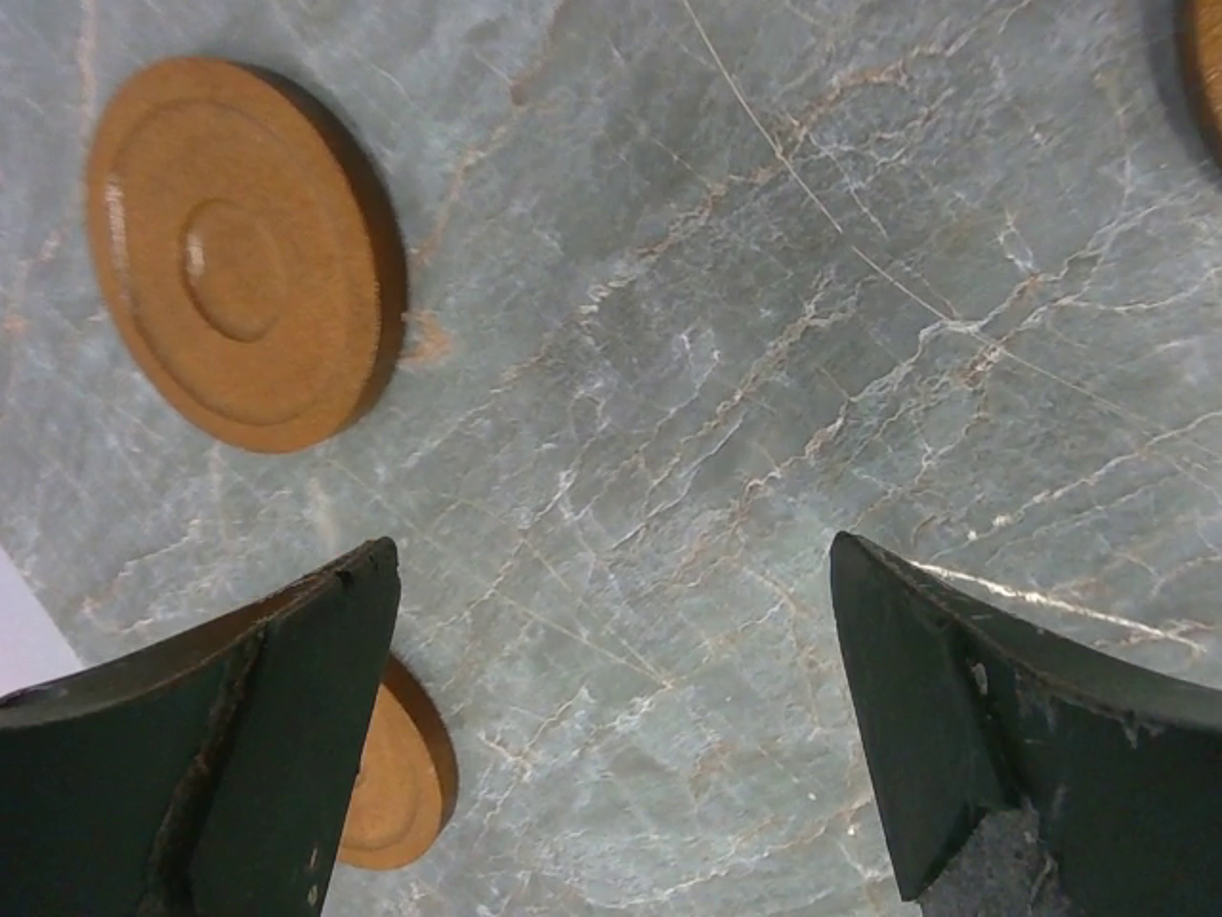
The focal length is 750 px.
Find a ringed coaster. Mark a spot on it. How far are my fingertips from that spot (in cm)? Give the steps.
Where the fingertips would meet: at (612, 559), depth ≈ 14.9 cm
Ringed coaster: at (249, 247), depth ≈ 21.0 cm
Ahead = object depth - fingertip depth = 21.0 - 14.9 = 6.1 cm
Right of the fingertips ≈ -10.3 cm
Down from the fingertips ≈ -8.0 cm
Total distance = sqrt(ahead^2 + right^2 + down^2) = sqrt(6.1^2 + (-10.3)^2 + (-8.0)^2) = 14.4 cm
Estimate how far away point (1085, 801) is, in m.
0.067
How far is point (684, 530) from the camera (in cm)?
19.9
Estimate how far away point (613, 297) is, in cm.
18.4
